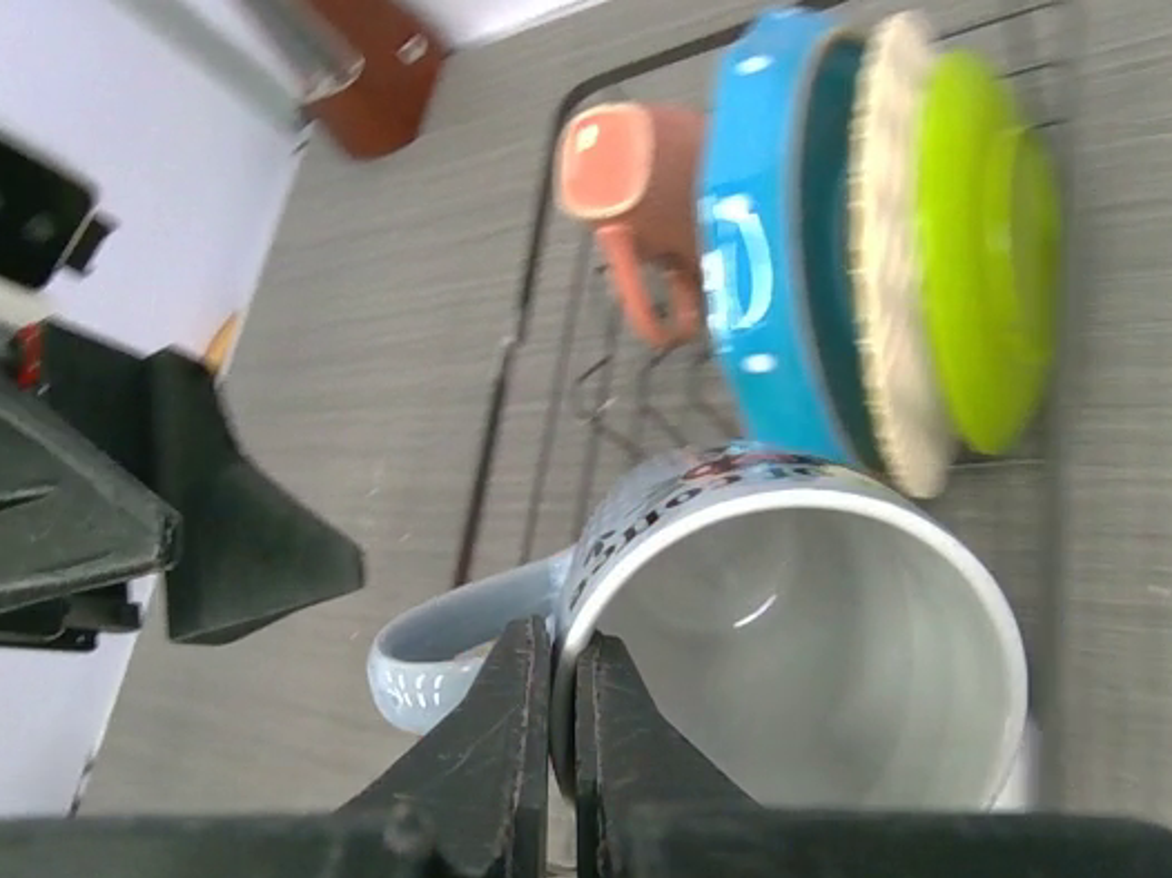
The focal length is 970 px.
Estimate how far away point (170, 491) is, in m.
0.297
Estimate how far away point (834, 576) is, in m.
0.169
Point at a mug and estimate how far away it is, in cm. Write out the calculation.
Position in the image: (629, 143)
Edge pixels: (628, 323), (631, 103)
Size in the image = √((631 - 628)² + (323 - 103)²) = 220 px
Physical size ≈ 9.7 cm
Depth = focal length · physical size / size in the image = 970 · 9.7 / 220 = 42.8 cm
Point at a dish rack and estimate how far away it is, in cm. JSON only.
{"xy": [596, 402], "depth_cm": 57.6}
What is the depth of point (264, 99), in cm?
93.2
